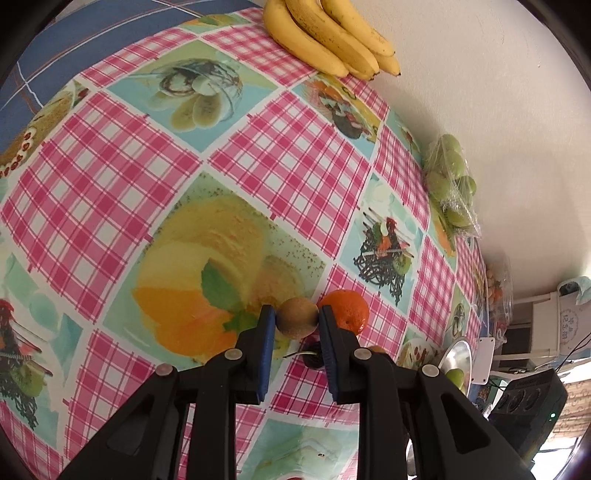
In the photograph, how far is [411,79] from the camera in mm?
259

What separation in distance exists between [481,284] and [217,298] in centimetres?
61.5

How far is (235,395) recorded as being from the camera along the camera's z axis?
65 millimetres

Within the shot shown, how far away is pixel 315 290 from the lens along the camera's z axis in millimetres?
167

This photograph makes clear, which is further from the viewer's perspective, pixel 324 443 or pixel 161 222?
pixel 324 443

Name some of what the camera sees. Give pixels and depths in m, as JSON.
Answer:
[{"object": "green fruit", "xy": [456, 375], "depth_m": 0.246}, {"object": "dark plum", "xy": [313, 356], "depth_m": 0.141}, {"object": "brown kiwi", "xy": [297, 318], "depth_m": 0.126}, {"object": "orange tangerine", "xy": [347, 310], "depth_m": 0.143}]

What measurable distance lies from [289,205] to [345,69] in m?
0.224

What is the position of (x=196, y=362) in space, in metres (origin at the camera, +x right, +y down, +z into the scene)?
(-0.058, 0.065, 0.115)

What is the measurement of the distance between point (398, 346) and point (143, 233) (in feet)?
0.820

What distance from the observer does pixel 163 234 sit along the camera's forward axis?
4.63 inches

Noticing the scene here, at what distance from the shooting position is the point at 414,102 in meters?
0.292

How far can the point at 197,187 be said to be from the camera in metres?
0.132

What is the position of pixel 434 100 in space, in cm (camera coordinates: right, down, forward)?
(24.2, -26.6, 27.0)

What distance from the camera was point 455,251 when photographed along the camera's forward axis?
1.087 feet

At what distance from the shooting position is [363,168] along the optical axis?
0.725 feet

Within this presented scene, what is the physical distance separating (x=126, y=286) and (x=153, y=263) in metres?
0.022

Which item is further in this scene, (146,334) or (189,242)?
(189,242)

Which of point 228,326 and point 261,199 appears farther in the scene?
point 261,199
